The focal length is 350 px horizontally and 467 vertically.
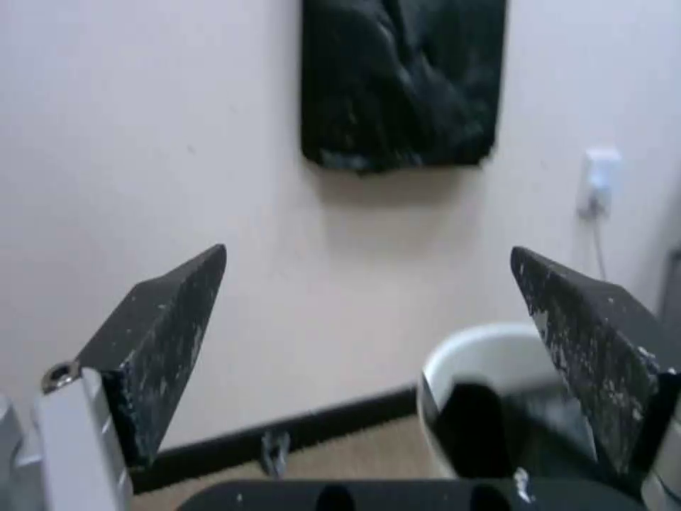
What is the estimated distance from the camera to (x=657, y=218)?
77.9 centimetres

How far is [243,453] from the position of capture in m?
0.625

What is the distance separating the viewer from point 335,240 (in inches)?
22.83

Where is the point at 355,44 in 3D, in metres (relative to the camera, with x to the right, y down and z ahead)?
(0.021, -0.215, 0.461)

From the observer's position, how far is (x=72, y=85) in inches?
16.67

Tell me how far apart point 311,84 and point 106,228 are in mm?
320

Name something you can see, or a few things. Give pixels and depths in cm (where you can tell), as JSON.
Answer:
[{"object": "bin", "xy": [482, 348], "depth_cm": 40.5}, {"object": "bag", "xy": [482, 426]}]

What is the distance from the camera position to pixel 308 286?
1.927 ft

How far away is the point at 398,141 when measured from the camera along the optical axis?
0.503 meters

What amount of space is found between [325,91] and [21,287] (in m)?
0.459

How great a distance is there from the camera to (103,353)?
7.4cm

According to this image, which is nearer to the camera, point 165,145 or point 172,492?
point 165,145

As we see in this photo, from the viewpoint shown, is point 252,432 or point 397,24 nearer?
point 397,24

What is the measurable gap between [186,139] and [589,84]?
702 millimetres

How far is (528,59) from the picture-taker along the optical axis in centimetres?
58.6

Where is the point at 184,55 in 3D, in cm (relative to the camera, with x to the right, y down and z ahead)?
(-20.3, -19.9, 44.8)

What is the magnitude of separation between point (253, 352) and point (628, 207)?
2.668ft

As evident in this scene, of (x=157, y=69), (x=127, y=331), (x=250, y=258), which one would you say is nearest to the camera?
(x=127, y=331)
